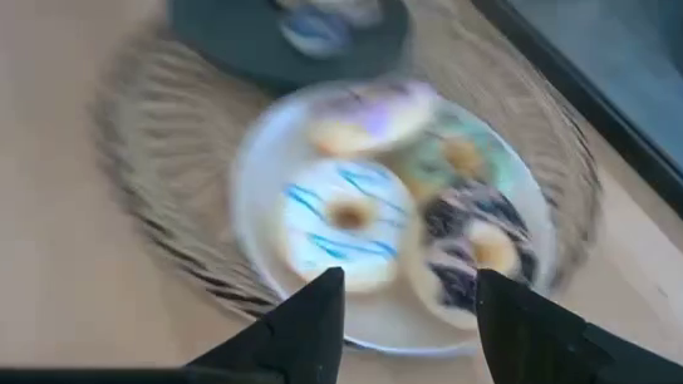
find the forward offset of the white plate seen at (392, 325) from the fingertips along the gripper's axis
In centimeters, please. 7.8 cm.
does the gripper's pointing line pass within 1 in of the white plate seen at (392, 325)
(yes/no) No.
